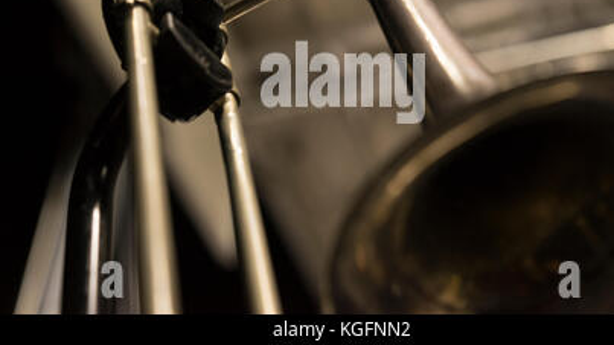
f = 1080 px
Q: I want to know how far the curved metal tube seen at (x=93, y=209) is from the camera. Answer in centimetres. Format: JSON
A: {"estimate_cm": 69}
